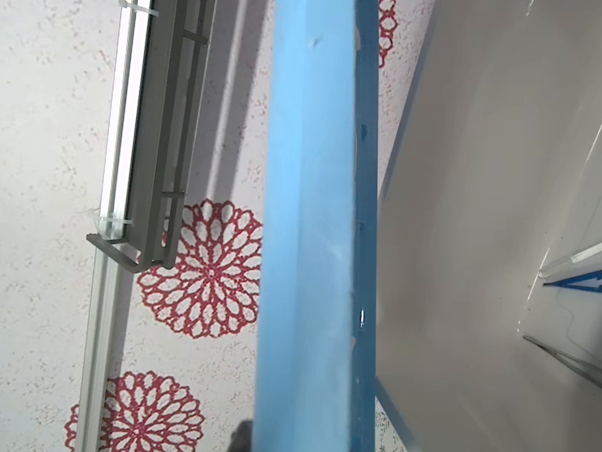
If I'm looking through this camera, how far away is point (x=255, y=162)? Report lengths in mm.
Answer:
Approximately 538 millimetres
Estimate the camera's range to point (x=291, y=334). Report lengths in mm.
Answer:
Approximately 64 millimetres
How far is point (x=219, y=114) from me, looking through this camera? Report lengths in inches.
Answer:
Approximately 19.9 inches
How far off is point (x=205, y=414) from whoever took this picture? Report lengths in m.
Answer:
Approximately 0.636 metres
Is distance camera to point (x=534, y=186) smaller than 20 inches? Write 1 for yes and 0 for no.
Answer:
1
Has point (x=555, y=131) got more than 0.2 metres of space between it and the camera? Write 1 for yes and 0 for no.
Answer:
1
